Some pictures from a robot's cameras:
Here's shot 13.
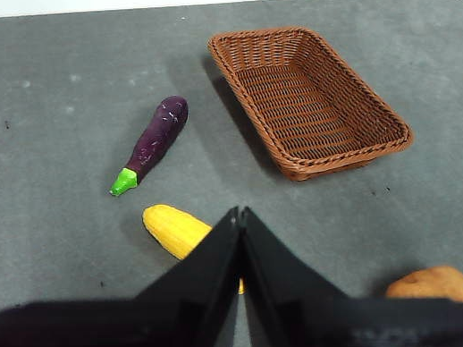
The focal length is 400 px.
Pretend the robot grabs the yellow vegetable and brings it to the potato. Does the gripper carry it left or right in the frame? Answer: right
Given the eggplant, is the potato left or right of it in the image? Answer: right
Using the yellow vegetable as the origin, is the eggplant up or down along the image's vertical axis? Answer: up
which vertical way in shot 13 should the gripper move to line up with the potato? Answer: down
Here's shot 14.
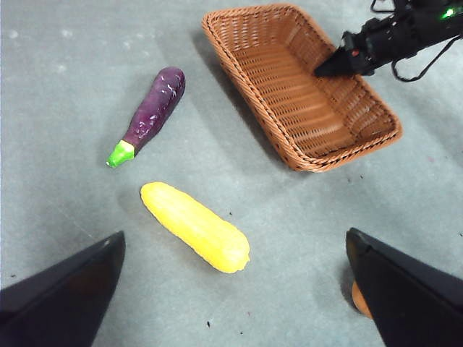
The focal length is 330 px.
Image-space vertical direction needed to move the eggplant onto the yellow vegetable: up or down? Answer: down
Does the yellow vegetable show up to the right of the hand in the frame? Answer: No.
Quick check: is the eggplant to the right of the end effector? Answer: No.
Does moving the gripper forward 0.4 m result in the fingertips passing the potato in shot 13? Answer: Yes.
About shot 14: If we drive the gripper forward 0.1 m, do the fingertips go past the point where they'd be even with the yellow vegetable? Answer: No.
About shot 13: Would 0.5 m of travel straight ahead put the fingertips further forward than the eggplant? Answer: Yes.
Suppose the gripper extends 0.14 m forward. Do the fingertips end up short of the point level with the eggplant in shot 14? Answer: Yes.
